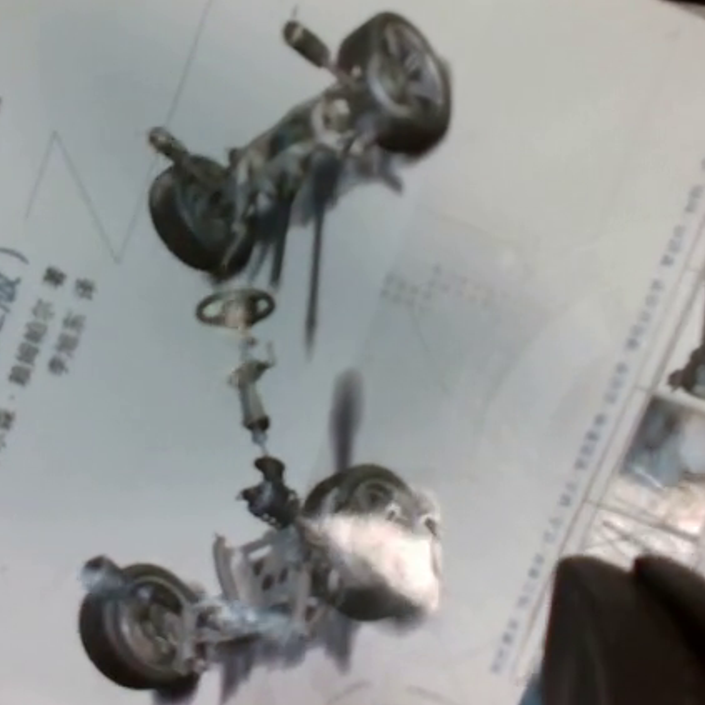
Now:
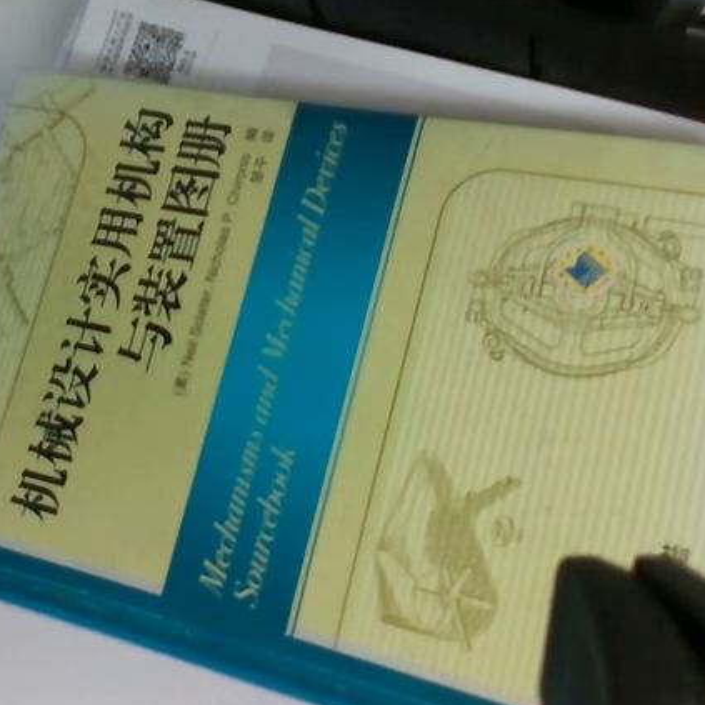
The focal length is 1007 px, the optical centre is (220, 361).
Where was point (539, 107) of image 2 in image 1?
out of view
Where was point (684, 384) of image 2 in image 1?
out of view
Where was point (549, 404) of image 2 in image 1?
out of view
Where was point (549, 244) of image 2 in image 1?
out of view
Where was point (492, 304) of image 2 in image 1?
out of view
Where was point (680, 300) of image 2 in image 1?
out of view
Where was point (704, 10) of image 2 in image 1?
out of view
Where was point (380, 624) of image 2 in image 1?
out of view
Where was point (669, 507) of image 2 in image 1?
out of view
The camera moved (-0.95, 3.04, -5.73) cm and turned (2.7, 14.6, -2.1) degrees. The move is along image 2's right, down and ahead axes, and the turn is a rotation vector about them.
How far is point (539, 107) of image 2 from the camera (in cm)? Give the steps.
Same point in image 1: out of view, so can't triangulate
Depth by eye ≈ 35.1 cm
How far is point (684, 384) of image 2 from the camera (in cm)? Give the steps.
Same point in image 1: out of view, so can't triangulate
Depth by eye ≈ 29.9 cm
